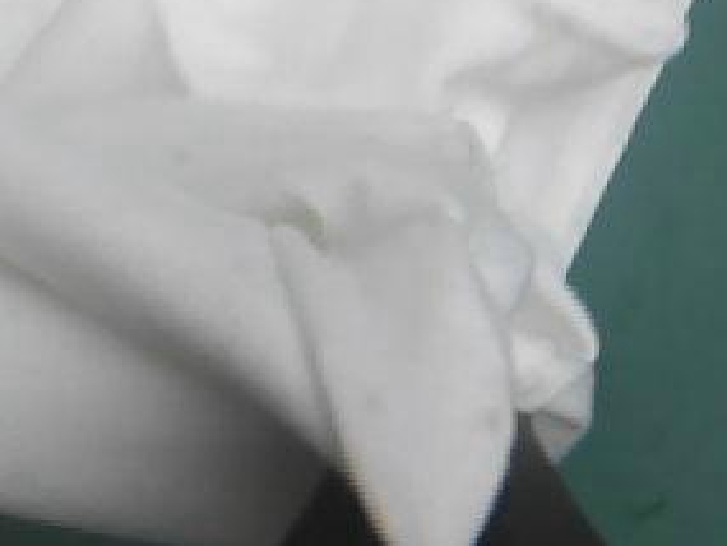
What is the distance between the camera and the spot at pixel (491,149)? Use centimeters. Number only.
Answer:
22.4
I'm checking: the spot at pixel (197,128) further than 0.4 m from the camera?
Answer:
No.
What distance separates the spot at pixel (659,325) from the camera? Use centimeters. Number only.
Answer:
23.2
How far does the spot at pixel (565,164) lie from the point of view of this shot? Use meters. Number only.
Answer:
0.229
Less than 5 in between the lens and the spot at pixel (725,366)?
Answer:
No.
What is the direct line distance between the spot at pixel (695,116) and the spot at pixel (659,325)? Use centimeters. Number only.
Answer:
4.0
